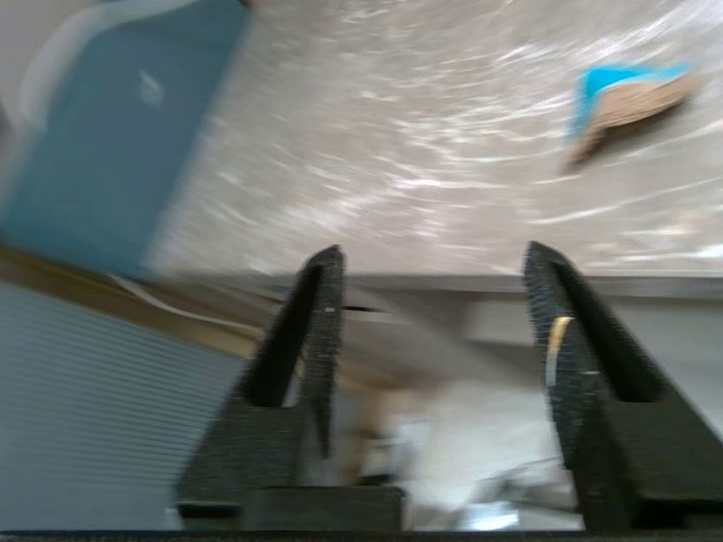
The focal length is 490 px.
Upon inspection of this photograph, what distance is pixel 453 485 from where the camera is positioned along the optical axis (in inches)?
46.50

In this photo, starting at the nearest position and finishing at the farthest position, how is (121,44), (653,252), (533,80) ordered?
(653,252), (533,80), (121,44)

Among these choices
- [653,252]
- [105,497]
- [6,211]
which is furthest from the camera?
[105,497]

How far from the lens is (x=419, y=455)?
1.27m

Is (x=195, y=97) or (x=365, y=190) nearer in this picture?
(x=365, y=190)

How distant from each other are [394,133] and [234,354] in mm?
696

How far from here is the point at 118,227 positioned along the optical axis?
2.242 feet

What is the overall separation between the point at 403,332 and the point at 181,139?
0.46 meters

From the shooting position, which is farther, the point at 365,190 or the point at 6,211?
the point at 6,211

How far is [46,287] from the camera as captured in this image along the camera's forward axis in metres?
0.79

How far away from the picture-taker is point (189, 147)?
0.76 m

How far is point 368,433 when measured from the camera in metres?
1.37

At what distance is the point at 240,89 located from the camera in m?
0.76

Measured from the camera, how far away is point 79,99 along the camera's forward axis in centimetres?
64.3

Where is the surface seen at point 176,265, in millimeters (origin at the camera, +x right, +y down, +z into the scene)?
(-243, -8, 651)

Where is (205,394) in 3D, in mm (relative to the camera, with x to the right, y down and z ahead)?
(-323, 254, 1019)

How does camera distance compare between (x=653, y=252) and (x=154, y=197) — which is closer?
(x=653, y=252)

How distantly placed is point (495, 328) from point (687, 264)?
0.53 meters

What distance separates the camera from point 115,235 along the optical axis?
68.0 cm

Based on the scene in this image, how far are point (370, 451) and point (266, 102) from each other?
99.0 centimetres

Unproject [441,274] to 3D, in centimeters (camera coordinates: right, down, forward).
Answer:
(6.3, 0.2, 38.0)

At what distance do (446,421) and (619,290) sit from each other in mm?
1036

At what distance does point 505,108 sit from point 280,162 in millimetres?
295
